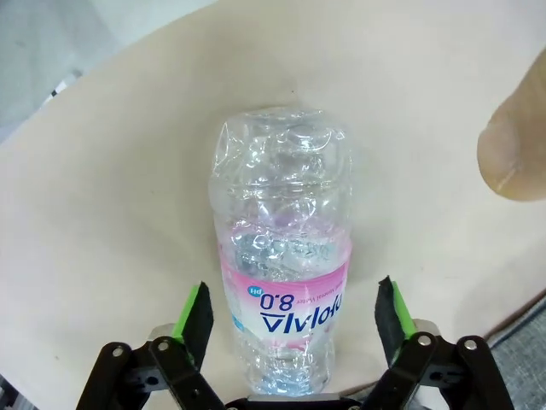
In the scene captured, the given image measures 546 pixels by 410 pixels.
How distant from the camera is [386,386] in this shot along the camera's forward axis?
7.6 cm

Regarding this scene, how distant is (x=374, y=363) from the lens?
0.666ft

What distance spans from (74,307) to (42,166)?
0.306ft

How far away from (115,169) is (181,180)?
0.033 metres

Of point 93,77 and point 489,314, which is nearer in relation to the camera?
point 93,77

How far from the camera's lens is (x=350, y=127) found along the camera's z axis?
134 mm

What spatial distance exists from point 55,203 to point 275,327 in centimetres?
12.9

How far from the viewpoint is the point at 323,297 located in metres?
0.102

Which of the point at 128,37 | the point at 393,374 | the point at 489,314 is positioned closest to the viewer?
the point at 393,374

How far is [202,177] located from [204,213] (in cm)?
1.8

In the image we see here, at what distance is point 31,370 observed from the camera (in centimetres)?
19.2

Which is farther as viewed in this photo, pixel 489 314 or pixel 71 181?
pixel 489 314

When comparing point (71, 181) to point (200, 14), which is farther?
point (71, 181)

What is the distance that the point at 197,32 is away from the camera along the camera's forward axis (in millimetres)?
111

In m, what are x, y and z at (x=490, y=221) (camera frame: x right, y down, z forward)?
(0.135, 0.007, 0.162)

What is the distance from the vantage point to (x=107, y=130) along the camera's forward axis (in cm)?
12.4

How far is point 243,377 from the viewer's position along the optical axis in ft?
0.644

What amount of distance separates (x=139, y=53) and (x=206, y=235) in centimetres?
9.1

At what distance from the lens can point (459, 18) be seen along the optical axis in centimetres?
11.3

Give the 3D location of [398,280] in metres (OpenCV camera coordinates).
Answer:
(0.074, 0.042, 0.172)

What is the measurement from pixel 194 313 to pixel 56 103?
117 mm

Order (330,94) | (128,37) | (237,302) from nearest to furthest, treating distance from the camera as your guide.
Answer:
1. (237,302)
2. (330,94)
3. (128,37)

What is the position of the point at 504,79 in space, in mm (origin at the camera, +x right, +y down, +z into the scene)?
(127, -73, 126)
